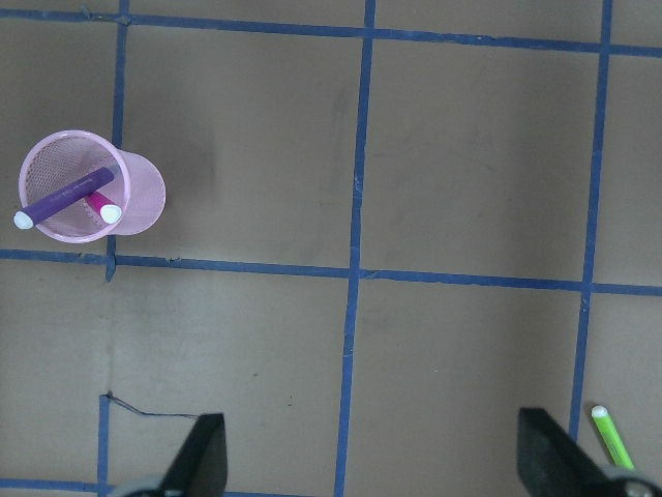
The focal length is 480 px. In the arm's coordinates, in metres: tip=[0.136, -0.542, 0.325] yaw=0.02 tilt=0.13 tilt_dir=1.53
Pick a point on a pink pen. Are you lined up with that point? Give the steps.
Pink pen: pixel (101, 205)
Spot straight below the gripper: (344, 310)
Error right in the picture ≈ -0.203 m
Error up in the picture ≈ 0.102 m
Picture right, in the arm's axes = (cos(yaw), sin(yaw)) = (cos(0.02), sin(0.02)) = (1.000, 0.020)
Picture up, in the arm's axes = (-sin(yaw), cos(yaw)) = (-0.020, 1.000)
Move = error right · picture right + error up · picture up = -0.203 · (1.000, 0.020) + 0.102 · (-0.020, 1.000) = (-0.205, 0.098) m
New position = tip + move = (0.136, -0.542) + (-0.205, 0.098) = (-0.069, -0.444) m
Length of the move = √((-0.205)² + 0.098²) = 0.227 m
Lined up (within 0.02 m)? 0.227 ≥ 0.02, so no
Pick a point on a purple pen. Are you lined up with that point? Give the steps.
Purple pen: pixel (62, 197)
Spot straight below the gripper: (344, 310)
Error right in the picture ≈ -0.228 m
Error up in the picture ≈ 0.108 m
Picture right, in the arm's axes = (cos(yaw), sin(yaw)) = (cos(0.02), sin(0.02)) = (1.000, 0.020)
Picture up, in the arm's axes = (-sin(yaw), cos(yaw)) = (-0.020, 1.000)
Move = error right · picture right + error up · picture up = -0.228 · (1.000, 0.020) + 0.108 · (-0.020, 1.000) = (-0.230, 0.103) m
New position = tip + move = (0.136, -0.542) + (-0.230, 0.103) = (-0.094, -0.439) m
Length of the move = √((-0.230)² + 0.103²) = 0.252 m
Lined up (within 0.02 m)? 0.252 ≥ 0.02, so no
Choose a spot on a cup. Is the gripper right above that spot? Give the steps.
Cup: pixel (145, 192)
Spot straight below the gripper: (344, 310)
Error right in the picture ≈ -0.175 m
Error up in the picture ≈ 0.116 m
Picture right, in the arm's axes = (cos(yaw), sin(yaw)) = (cos(0.02), sin(0.02)) = (1.000, 0.020)
Picture up, in the arm's axes = (-sin(yaw), cos(yaw)) = (-0.020, 1.000)
Move = error right · picture right + error up · picture up = -0.175 · (1.000, 0.020) + 0.116 · (-0.020, 1.000) = (-0.177, 0.113) m
New position = tip + move = (0.136, -0.542) + (-0.177, 0.113) = (-0.041, -0.429) m
Length of the move = √((-0.177)² + 0.113²) = 0.210 m
Lined up (within 0.02 m)? 0.210 ≥ 0.02, so no
